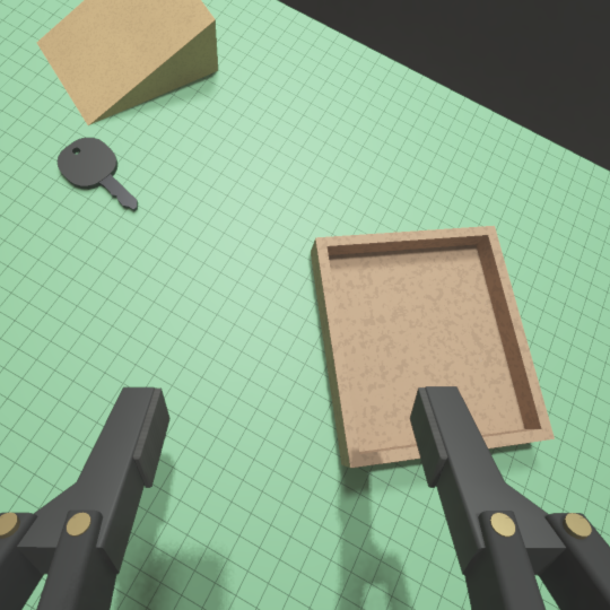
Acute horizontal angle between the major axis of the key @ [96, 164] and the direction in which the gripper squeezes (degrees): 44°
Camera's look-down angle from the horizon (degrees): 71°
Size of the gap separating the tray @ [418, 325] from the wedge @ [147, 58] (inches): 4.7in
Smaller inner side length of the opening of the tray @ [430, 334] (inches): 3.3in
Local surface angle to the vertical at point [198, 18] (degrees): 68°
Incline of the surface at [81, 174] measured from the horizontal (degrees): 0°
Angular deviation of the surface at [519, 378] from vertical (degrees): 0°
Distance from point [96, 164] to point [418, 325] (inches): 7.1in
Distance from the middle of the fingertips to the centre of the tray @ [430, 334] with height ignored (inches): 3.1in
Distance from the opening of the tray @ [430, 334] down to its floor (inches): 0.5in
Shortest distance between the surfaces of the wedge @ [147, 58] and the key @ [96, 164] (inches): 0.4in
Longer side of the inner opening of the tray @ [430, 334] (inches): 3.7in
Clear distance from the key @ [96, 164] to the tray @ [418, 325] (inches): 3.5in
